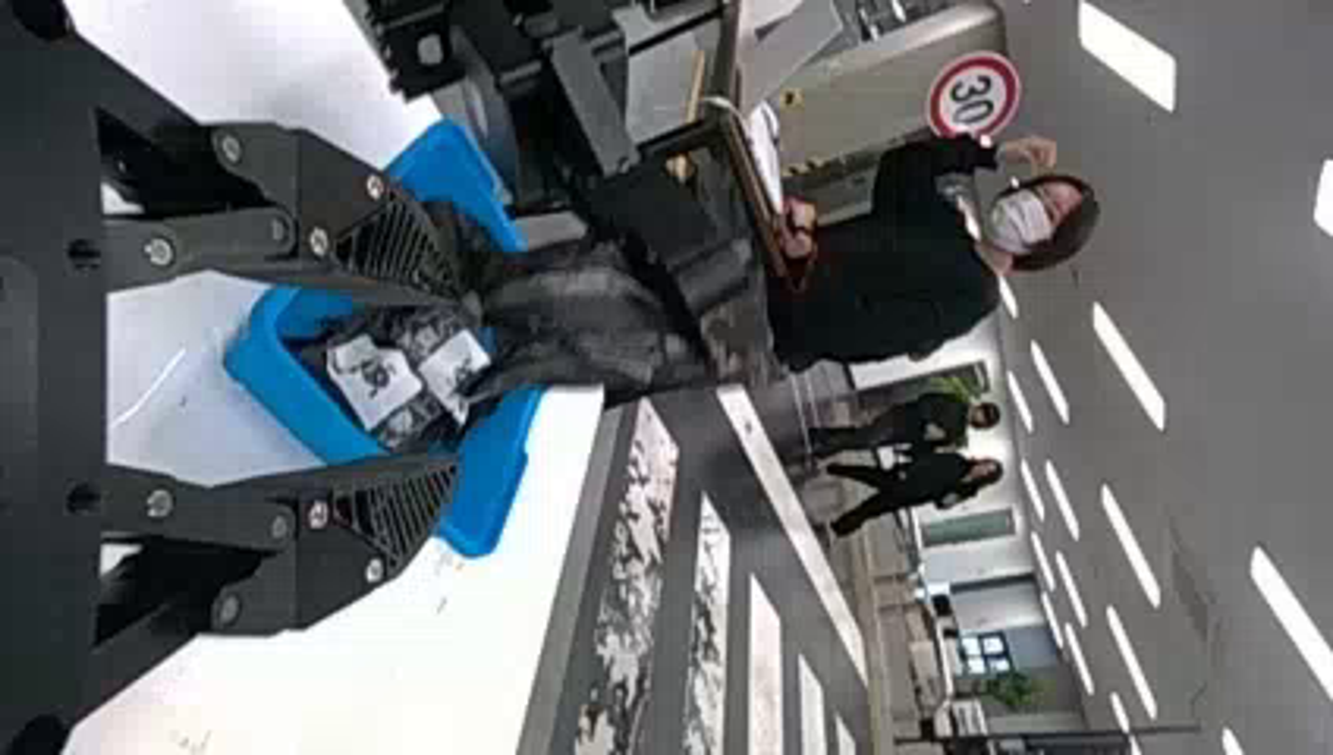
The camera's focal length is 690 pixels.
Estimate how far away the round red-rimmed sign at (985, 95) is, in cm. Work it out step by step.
Physical span ≈ 41.6 cm
Edge pixels: (933, 88), (1017, 100)
Span in pixels = √((1017 − 933)² + (100 − 88)²) = 85 px
Distance from the camera = focal length × physical span ÷ span in pixels = 690 × 41.6 ÷ 85 = 337.7 cm
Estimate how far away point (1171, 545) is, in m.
5.270
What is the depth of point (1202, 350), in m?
4.199
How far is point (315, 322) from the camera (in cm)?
48.7
